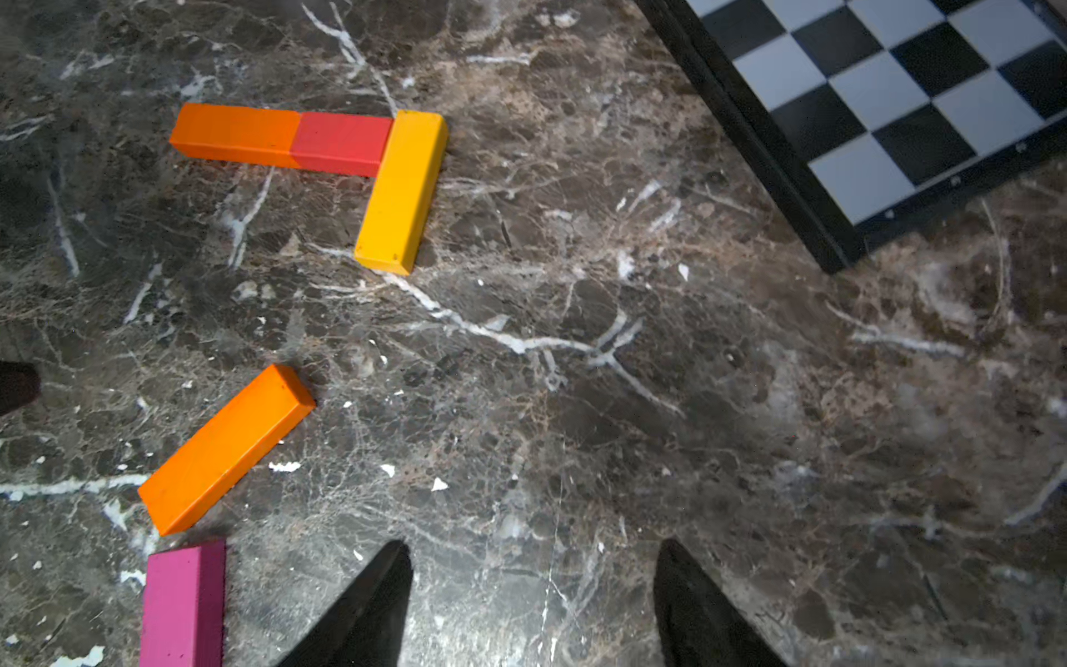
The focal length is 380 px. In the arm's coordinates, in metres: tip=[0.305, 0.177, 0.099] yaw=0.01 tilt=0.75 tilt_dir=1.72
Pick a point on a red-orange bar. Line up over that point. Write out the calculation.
Red-orange bar: pixel (340, 145)
Going straight down, the gripper lands at: (553, 509)
Error right in the image ~ -0.124 m
Error up in the image ~ 0.188 m
Image right, in the arm's axes = (cos(yaw), sin(yaw)) = (cos(0.01), sin(0.01)) = (1.000, 0.010)
Image up, in the arm's axes = (-sin(yaw), cos(yaw)) = (-0.010, 1.000)
Move = error right * image right + error up * image up = -0.124 * (1.000, 0.010) + 0.188 * (-0.010, 1.000) = (-0.126, 0.187) m
Target = tip + move = (0.305, 0.177) + (-0.126, 0.187) = (0.179, 0.364) m
Distance to move = sqrt((-0.126)**2 + 0.187**2) = 0.225 m
Lined up to begin with (within 0.02 m)? 0.225 >= 0.02, so no
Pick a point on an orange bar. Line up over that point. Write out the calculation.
Orange bar: pixel (237, 135)
Going straight down, the gripper lands at: (553, 509)
Error right in the image ~ -0.195 m
Error up in the image ~ 0.201 m
Image right, in the arm's axes = (cos(yaw), sin(yaw)) = (cos(0.01), sin(0.01)) = (1.000, 0.010)
Image up, in the arm's axes = (-sin(yaw), cos(yaw)) = (-0.010, 1.000)
Move = error right * image right + error up * image up = -0.195 * (1.000, 0.010) + 0.201 * (-0.010, 1.000) = (-0.197, 0.199) m
Target = tip + move = (0.305, 0.177) + (-0.197, 0.199) = (0.108, 0.376) m
Distance to move = sqrt((-0.197)**2 + 0.199**2) = 0.280 m
Lined up to begin with (within 0.02 m)? 0.280 >= 0.02, so no
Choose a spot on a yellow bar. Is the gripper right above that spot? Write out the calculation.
Yellow bar: pixel (400, 191)
Going straight down, the gripper lands at: (553, 509)
Error right in the image ~ -0.083 m
Error up in the image ~ 0.157 m
Image right, in the arm's axes = (cos(yaw), sin(yaw)) = (cos(0.01), sin(0.01)) = (1.000, 0.010)
Image up, in the arm's axes = (-sin(yaw), cos(yaw)) = (-0.010, 1.000)
Move = error right * image right + error up * image up = -0.083 * (1.000, 0.010) + 0.157 * (-0.010, 1.000) = (-0.085, 0.156) m
Target = tip + move = (0.305, 0.177) + (-0.085, 0.156) = (0.220, 0.333) m
Distance to move = sqrt((-0.085)**2 + 0.156**2) = 0.178 m
Lined up (within 0.02 m)? 0.178 >= 0.02, so no
